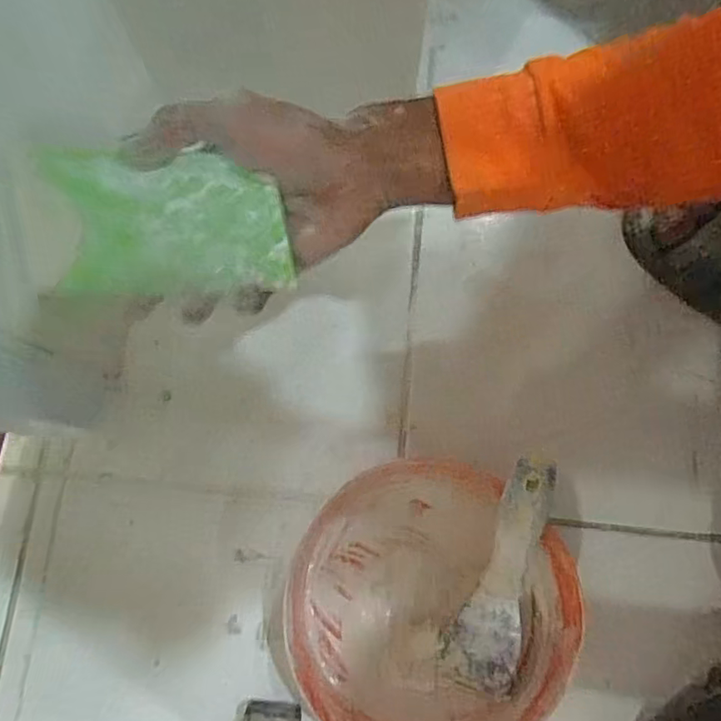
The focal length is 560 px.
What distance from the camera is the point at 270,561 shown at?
464 millimetres

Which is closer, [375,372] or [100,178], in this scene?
[100,178]

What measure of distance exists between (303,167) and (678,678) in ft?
1.54

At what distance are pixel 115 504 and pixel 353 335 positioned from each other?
0.806ft

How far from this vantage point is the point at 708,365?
1.618 ft

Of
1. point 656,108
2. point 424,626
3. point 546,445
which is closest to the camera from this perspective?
point 656,108

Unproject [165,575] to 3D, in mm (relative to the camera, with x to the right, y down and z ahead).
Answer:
(-159, 176, 459)

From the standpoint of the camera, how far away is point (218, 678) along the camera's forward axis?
44.1 centimetres

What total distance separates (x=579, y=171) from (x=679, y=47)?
73 mm

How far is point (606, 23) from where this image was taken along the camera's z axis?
1.903 ft

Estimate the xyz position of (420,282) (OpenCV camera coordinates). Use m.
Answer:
(0.055, -0.072, 0.518)

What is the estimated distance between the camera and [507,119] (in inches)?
12.11

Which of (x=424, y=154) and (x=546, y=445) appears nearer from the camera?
(x=424, y=154)

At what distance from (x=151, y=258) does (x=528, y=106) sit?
8.94 inches

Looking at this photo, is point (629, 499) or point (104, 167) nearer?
point (104, 167)

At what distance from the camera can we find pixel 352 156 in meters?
0.31

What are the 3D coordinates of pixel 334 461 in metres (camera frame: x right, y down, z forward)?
(-0.023, 0.087, 0.484)

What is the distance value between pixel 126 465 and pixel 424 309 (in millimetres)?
293

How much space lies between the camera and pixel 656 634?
0.45 m

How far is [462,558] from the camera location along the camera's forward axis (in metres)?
0.45

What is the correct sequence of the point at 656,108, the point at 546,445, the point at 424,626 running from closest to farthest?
the point at 656,108
the point at 424,626
the point at 546,445

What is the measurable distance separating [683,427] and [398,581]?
11.14 inches

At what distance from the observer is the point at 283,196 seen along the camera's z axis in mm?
321
